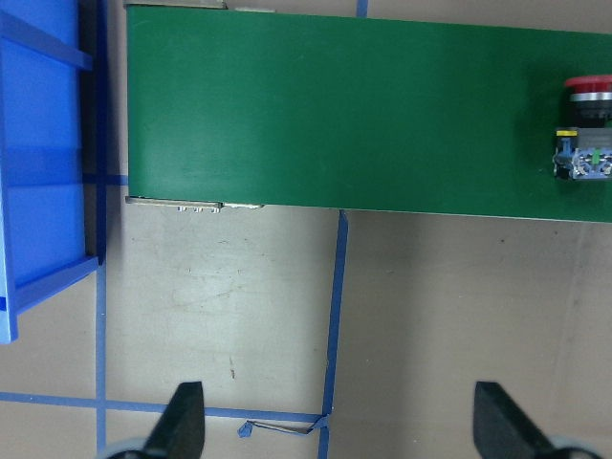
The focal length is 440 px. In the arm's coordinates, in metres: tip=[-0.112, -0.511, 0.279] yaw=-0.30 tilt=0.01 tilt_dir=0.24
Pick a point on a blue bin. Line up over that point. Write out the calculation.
Blue bin: pixel (43, 258)
Where the gripper would land: (320, 257)
Gap right in the picture ≈ -0.231 m
Gap up in the picture ≈ 0.016 m
Picture right, in the arm's axes = (cos(yaw), sin(yaw)) = (cos(-0.30), sin(-0.30)) = (0.955, -0.296)
Picture up, in the arm's axes = (-sin(yaw), cos(yaw)) = (0.296, 0.955)
Move = gap right × picture right + gap up × picture up = -0.231 × (0.955, -0.296) + 0.016 × (0.296, 0.955) = (-0.216, 0.084) m
New position = tip + move = (-0.112, -0.511) + (-0.216, 0.084) = (-0.328, -0.427) m
Distance to move = √((-0.216)² + 0.084²) = 0.232 m
Lined up already (within 0.02 m)? 0.232 ≥ 0.02, so no
